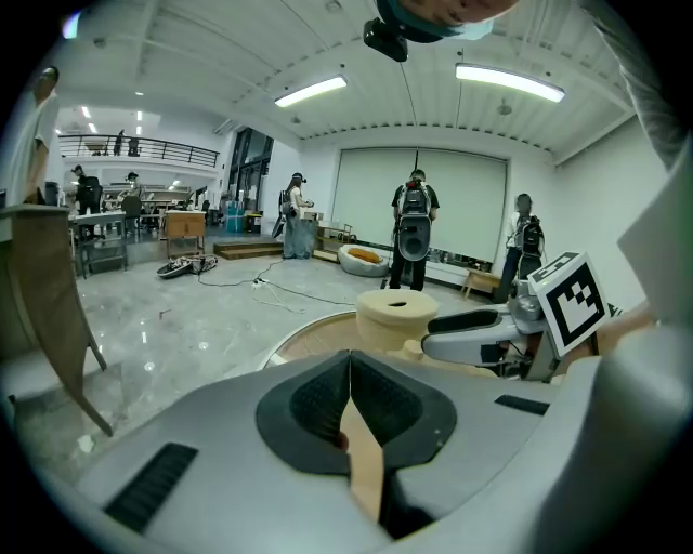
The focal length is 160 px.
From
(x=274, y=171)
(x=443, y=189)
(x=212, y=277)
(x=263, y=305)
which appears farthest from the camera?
(x=274, y=171)

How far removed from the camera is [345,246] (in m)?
3.062

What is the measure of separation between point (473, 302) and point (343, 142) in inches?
165.86

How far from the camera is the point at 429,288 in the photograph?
258.6 cm

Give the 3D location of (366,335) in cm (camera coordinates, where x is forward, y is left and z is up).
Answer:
(35.0, -4.3, -13.6)

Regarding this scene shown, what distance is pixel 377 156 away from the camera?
316.4 cm

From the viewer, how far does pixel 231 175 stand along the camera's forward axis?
20.652 ft

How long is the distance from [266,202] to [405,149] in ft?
13.920

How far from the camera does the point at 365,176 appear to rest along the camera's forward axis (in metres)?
3.385

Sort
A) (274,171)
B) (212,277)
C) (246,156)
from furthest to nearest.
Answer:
1. (246,156)
2. (274,171)
3. (212,277)

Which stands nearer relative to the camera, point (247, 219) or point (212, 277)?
point (212, 277)

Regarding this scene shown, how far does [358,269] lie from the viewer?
2.680m

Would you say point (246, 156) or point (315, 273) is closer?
point (315, 273)

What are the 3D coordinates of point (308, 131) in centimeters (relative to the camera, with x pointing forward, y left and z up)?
(318.5, 96.0, 352.2)

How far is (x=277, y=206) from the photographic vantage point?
14.771ft

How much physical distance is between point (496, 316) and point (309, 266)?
281.4 cm

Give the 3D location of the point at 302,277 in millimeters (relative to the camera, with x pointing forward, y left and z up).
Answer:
(2217, 618, -36)

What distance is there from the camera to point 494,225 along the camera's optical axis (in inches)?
93.97

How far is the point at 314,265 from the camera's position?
9.643 ft

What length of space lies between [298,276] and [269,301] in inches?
33.14

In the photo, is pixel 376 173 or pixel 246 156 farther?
pixel 246 156

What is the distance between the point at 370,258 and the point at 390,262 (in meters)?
0.571

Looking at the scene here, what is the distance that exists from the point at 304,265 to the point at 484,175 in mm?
3829
